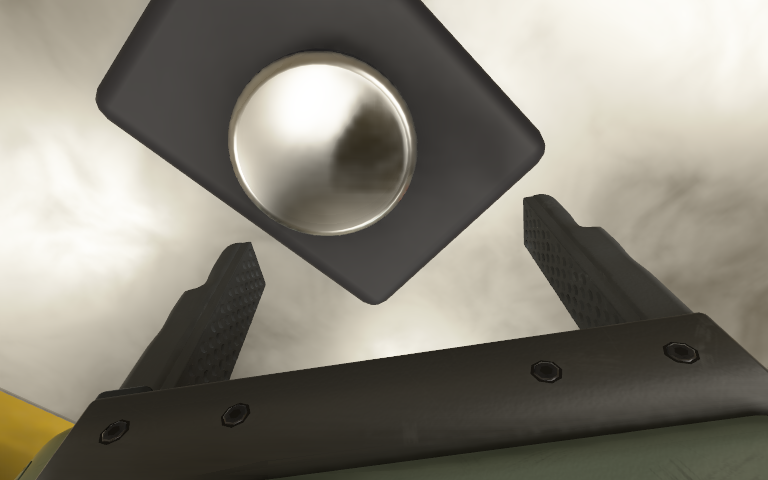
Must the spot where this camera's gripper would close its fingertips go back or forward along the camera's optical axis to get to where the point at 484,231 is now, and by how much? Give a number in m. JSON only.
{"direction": "forward", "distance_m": 0.081}

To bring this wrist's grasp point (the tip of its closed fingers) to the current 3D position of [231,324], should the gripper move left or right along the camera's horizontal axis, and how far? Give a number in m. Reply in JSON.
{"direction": "left", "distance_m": 0.049}

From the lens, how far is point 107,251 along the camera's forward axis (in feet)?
0.792

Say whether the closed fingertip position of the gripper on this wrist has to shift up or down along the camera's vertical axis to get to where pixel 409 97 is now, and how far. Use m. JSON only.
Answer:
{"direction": "up", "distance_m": 0.058}

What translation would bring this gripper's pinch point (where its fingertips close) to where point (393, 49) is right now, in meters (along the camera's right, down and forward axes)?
(0.002, -0.074, 0.002)

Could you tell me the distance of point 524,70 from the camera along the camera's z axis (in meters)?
0.206

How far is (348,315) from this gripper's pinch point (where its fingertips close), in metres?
0.117

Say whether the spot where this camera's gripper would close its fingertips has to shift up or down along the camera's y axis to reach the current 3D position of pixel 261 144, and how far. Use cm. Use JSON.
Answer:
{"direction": "up", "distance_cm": 3.3}

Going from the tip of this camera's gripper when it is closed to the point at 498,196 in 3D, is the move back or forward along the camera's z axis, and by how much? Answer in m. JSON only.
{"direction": "forward", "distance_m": 0.036}

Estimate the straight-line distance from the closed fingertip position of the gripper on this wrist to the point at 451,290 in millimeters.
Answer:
111

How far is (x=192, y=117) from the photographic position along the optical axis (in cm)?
17.5

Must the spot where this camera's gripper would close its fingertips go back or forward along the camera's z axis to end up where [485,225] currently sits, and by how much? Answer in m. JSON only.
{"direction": "forward", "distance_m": 0.080}

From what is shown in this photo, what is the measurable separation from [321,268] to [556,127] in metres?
0.137

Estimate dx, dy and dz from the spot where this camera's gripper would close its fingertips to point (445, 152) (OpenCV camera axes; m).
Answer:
(0.024, -0.038, 0.022)

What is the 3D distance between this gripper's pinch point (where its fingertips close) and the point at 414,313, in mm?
117

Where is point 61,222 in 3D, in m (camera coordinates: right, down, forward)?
(-0.173, -0.009, 0.232)

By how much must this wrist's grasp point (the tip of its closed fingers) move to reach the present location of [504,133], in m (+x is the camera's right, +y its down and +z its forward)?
(0.049, -0.046, 0.019)

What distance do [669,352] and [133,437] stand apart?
0.086 metres

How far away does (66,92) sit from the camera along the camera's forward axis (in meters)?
0.202

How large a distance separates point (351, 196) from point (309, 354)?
0.522ft
